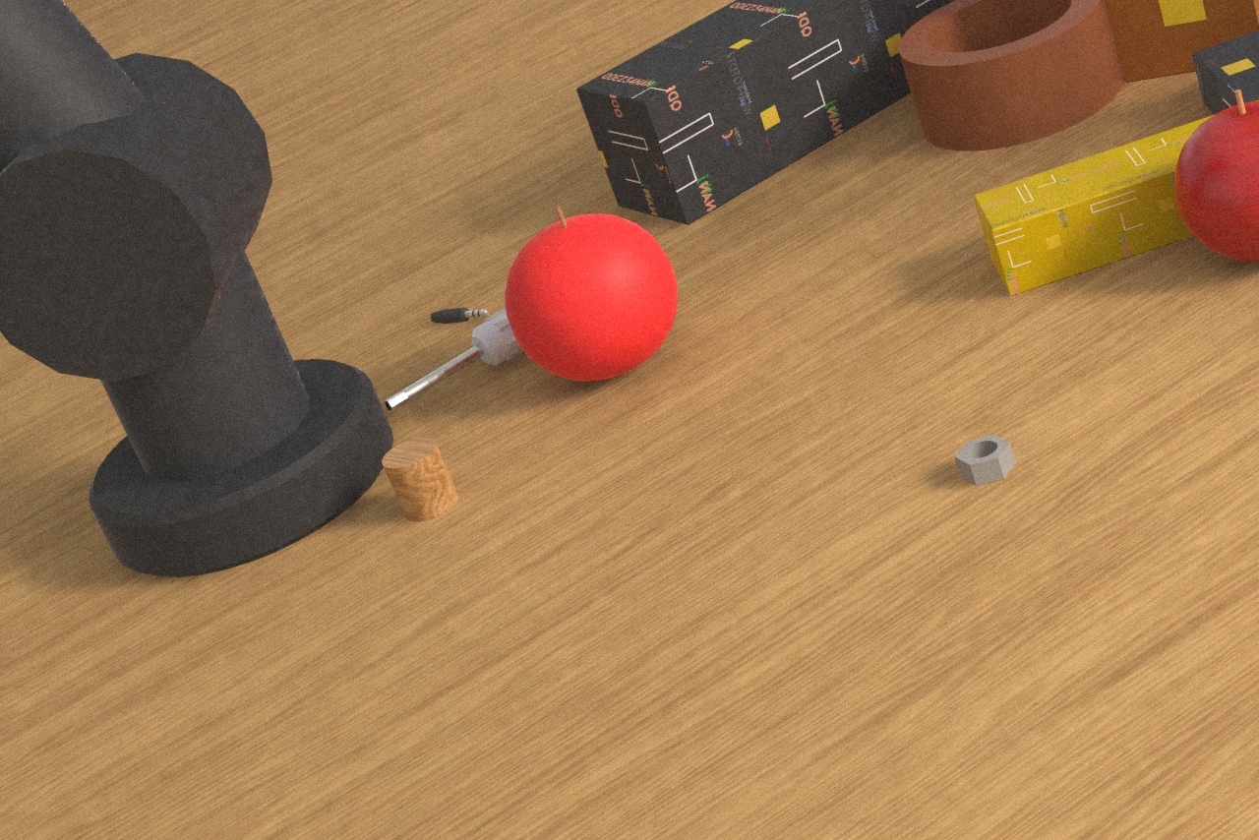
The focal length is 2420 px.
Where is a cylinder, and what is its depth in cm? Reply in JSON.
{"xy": [420, 479], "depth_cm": 106.5}
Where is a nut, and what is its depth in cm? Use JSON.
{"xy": [985, 459], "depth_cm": 93.9}
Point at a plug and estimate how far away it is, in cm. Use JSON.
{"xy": [456, 315], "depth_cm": 125.5}
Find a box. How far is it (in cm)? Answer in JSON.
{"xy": [744, 97], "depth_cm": 127.3}
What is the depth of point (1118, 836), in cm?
73.6
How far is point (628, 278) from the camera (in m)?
1.098
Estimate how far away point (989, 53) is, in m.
1.210
